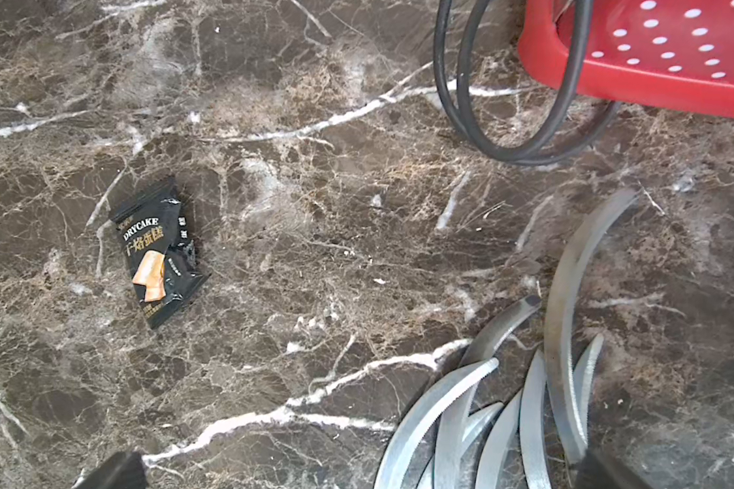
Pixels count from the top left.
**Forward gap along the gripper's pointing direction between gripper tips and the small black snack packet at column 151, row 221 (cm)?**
18.7

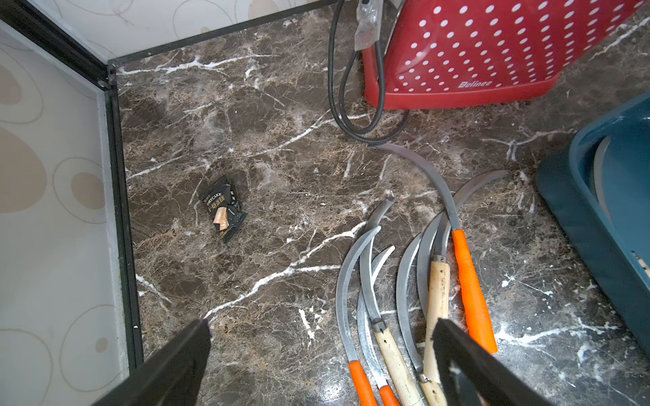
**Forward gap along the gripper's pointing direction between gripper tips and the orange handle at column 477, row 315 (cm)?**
13.5

